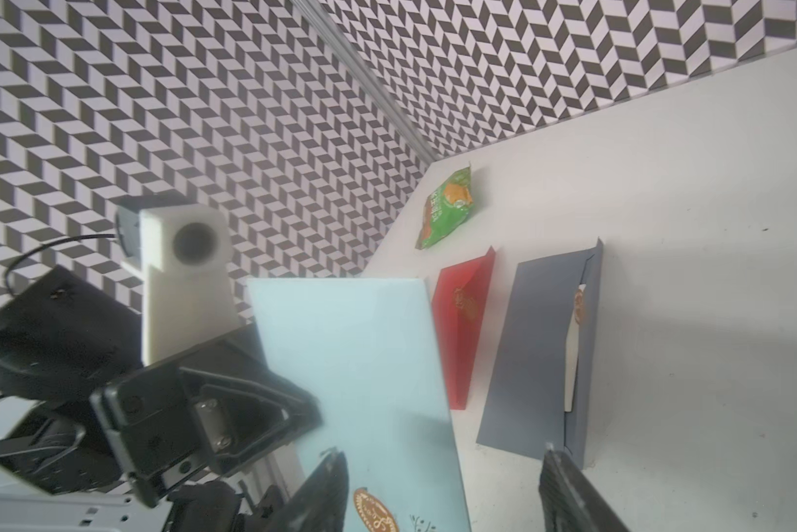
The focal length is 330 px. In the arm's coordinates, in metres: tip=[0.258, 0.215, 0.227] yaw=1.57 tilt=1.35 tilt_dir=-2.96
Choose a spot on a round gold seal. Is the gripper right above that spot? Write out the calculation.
Round gold seal: at (378, 519)
Going straight down, the gripper lands at: (465, 484)
Error right in the image ~ -0.062 m
Error up in the image ~ 0.003 m
Image right, in the arm's axes = (cos(yaw), sin(yaw)) = (cos(1.57), sin(1.57)) = (0.001, 1.000)
Image up, in the arm's axes = (-sin(yaw), cos(yaw)) = (-1.000, 0.001)
Move = error right * image right + error up * image up = -0.062 * (0.001, 1.000) + 0.003 * (-1.000, 0.001) = (-0.003, -0.062) m
Target = tip + move = (0.258, 0.215) + (-0.003, -0.062) = (0.255, 0.153) m
Distance to move = sqrt((-0.003)**2 + (-0.062)**2) = 0.062 m
Lined up (within 0.02 m)? 0.062 >= 0.02, so no
